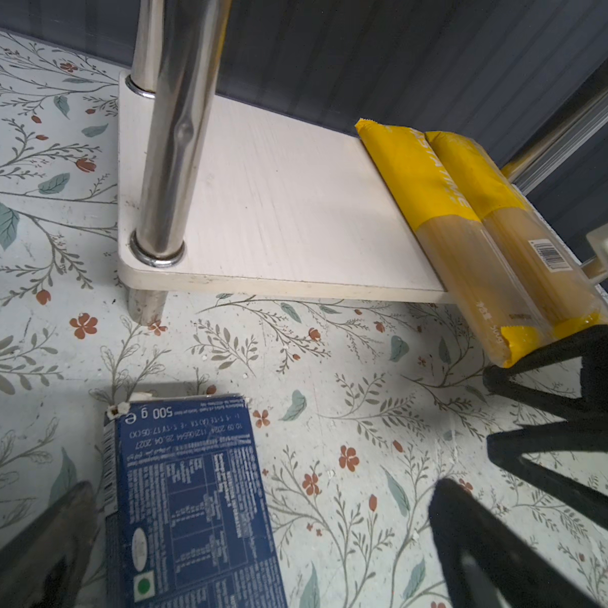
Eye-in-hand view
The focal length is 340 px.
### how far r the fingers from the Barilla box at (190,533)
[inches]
About 3.2 in

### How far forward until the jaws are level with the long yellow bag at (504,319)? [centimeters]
About 15.0 cm

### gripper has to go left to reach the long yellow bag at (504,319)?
No

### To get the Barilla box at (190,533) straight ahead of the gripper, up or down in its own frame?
Down

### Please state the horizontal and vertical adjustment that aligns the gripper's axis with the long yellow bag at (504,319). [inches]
Right 6.8 in; down 1.3 in

